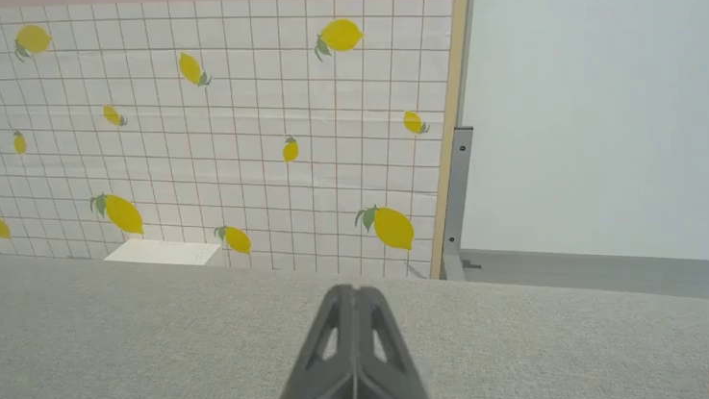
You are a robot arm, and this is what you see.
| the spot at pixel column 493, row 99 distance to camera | 996 mm. |
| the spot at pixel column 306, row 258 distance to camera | 1004 mm. |
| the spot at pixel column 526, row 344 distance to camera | 348 mm. |
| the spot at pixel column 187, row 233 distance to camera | 1025 mm. |
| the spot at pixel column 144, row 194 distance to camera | 1005 mm. |
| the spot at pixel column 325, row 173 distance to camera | 936 mm. |
